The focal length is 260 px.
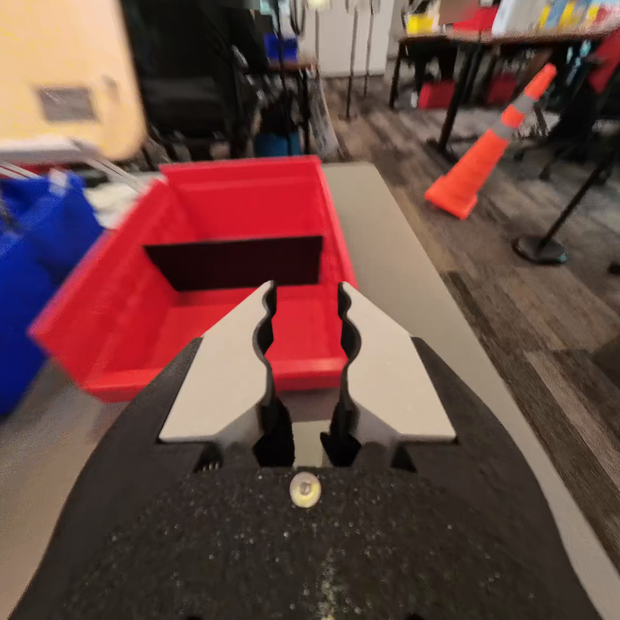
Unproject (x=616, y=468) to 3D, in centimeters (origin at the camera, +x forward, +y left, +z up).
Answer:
(76.6, -90.3, -46.5)

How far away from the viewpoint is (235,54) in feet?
4.71

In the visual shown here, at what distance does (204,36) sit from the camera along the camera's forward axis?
1227 millimetres

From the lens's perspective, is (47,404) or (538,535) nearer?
(538,535)

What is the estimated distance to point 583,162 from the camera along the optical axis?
2.23 m

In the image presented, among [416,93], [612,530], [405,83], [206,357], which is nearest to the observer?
[206,357]

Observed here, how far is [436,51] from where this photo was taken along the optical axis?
3.19 m

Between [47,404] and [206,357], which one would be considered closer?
[206,357]

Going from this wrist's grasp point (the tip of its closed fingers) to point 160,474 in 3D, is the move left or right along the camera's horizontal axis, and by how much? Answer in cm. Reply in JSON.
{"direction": "left", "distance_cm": 3.1}

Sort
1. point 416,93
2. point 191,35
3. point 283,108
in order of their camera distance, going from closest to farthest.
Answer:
1. point 191,35
2. point 283,108
3. point 416,93

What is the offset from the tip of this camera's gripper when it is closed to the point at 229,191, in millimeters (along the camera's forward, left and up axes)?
(220, 114, 154)

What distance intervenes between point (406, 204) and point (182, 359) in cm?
203.6

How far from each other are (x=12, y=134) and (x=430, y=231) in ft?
5.64

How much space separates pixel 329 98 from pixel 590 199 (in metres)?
3.70

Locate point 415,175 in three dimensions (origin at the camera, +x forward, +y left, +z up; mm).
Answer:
(2142, -866, 1110)

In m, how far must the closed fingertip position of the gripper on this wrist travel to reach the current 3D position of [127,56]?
0.41

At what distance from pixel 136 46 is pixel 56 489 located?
74.09 inches

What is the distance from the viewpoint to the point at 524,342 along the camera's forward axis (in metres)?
1.06

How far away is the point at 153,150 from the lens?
258.8 centimetres

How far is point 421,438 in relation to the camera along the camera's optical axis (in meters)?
0.06

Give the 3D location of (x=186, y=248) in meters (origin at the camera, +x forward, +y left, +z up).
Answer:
(0.278, 0.132, 0.066)

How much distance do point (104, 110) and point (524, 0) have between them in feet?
8.39

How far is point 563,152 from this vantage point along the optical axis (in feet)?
6.92

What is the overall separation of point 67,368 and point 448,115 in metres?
3.01

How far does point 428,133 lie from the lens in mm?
2849

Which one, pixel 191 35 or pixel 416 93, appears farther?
pixel 416 93

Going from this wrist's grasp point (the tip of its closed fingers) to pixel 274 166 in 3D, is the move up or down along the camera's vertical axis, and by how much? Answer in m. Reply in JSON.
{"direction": "up", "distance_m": 0.177}
